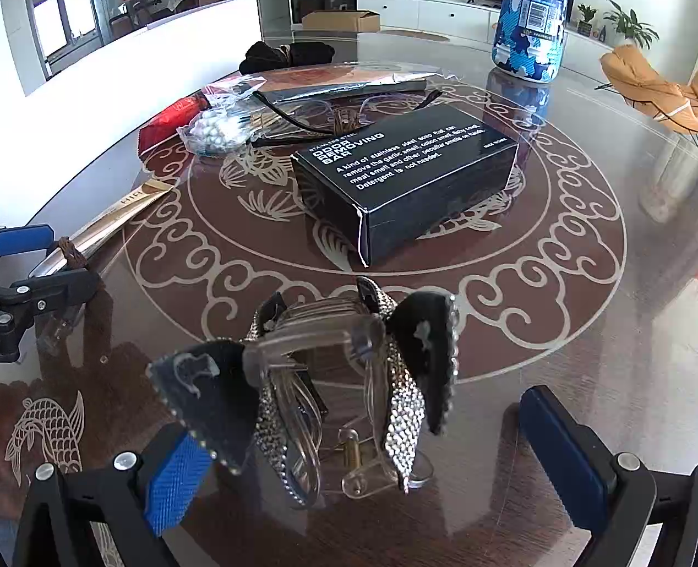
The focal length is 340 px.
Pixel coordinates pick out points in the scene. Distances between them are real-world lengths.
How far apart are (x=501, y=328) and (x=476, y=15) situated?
110.19 inches

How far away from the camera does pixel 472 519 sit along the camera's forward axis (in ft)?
0.27

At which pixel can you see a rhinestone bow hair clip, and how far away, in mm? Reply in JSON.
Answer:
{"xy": [336, 381], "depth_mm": 115}

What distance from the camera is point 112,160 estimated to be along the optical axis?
9.55 inches

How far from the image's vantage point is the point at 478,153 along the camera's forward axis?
0.14 m

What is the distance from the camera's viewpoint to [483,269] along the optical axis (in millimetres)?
140

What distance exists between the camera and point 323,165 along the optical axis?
0.14 metres

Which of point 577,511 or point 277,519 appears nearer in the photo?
point 577,511

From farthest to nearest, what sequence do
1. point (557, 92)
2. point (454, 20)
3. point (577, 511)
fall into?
point (454, 20) → point (557, 92) → point (577, 511)

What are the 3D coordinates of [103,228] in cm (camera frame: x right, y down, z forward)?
(-15.2, -3.4, 16.5)

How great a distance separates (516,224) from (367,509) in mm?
146

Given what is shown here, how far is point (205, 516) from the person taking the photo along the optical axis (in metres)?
0.09

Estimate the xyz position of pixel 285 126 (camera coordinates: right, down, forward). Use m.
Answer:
(-0.047, -0.113, 0.223)

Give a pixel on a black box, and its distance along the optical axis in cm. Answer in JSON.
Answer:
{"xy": [408, 183], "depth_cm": 12.7}

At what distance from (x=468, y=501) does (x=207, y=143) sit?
0.799 feet

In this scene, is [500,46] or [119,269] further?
[500,46]

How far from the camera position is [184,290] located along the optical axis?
0.14 m

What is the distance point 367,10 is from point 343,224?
3.06 metres

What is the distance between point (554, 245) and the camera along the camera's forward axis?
0.15 meters
